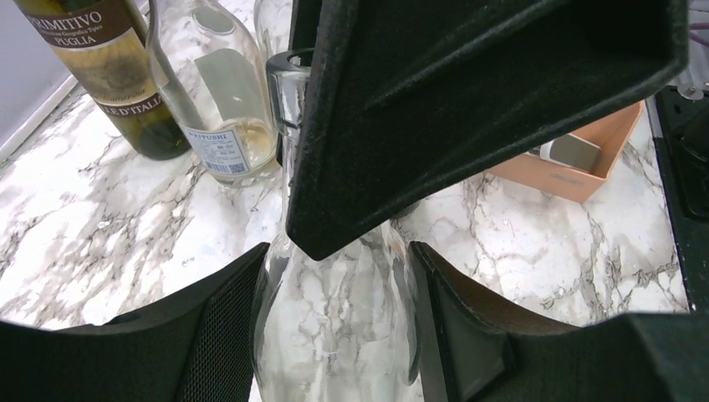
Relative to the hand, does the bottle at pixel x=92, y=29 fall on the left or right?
left
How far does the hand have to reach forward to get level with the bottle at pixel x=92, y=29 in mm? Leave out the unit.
195
